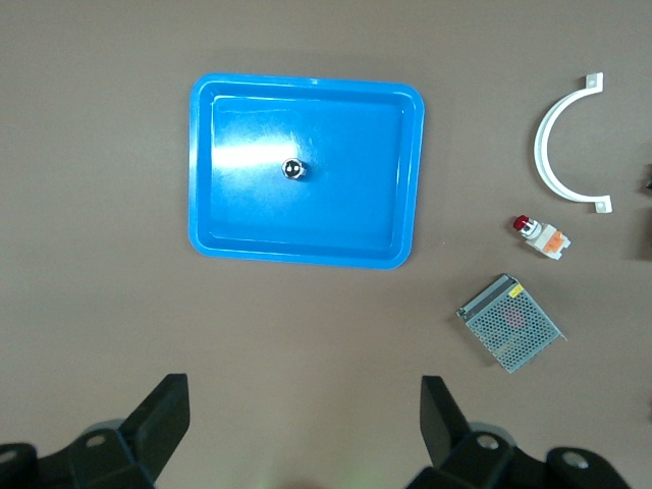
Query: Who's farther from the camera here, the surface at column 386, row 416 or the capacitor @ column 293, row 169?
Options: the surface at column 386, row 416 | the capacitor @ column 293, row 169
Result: the surface at column 386, row 416
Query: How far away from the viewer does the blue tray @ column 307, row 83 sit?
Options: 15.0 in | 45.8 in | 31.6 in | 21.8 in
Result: 21.8 in
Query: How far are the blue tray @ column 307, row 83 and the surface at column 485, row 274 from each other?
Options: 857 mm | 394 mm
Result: 394 mm
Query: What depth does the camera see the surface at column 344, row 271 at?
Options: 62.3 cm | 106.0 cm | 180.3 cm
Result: 62.3 cm
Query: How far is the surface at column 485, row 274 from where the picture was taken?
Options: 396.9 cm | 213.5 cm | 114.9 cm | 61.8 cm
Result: 61.8 cm
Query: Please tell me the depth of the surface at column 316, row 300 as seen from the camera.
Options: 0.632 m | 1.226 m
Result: 0.632 m
